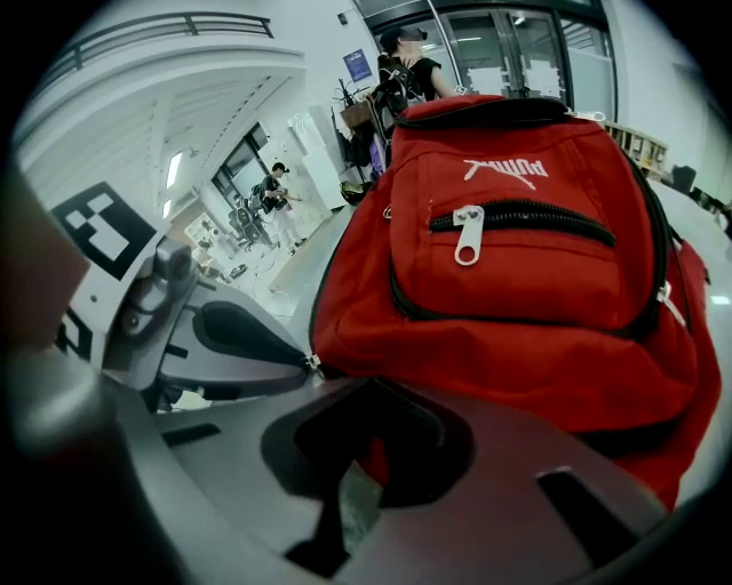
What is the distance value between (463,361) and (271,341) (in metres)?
0.13

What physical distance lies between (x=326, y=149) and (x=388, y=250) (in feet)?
9.11

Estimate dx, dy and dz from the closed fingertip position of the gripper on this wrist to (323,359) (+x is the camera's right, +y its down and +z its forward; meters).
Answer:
(-0.028, -0.006, 0.009)

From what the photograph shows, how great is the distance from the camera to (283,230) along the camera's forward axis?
8.912ft

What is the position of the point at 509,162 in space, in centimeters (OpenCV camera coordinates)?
(11.9, -11.4, 10.6)

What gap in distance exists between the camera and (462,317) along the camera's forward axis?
0.301 ft

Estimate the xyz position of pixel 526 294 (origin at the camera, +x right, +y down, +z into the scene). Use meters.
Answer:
(0.079, 0.001, 0.072)

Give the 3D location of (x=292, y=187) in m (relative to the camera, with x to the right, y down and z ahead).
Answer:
(-1.437, -1.876, 2.651)

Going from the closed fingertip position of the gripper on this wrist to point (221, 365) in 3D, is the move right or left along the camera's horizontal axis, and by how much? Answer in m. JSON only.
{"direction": "left", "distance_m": 0.082}

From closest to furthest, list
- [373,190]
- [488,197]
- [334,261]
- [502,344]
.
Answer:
[502,344] → [488,197] → [334,261] → [373,190]

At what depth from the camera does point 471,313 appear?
8.8 cm

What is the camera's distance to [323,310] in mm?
142

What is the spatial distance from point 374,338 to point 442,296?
47 millimetres

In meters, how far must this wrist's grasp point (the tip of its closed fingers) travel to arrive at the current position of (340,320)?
0.04

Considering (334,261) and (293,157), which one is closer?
(334,261)

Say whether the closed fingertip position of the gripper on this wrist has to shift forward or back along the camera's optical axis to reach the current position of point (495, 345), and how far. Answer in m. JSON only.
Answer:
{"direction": "back", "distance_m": 0.037}

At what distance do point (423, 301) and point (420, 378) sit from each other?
0.05m

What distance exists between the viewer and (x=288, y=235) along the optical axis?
2720 millimetres

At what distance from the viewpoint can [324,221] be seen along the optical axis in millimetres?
2940

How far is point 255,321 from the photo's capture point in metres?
0.12

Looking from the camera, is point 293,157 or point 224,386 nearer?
point 224,386

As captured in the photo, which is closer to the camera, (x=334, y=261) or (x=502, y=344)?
(x=502, y=344)

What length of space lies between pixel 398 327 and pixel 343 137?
2727 mm

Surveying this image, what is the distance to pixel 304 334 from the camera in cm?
16.8

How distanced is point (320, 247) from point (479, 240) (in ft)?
7.33

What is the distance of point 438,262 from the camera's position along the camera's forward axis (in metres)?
0.10

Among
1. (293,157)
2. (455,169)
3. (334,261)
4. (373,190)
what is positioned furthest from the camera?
(293,157)
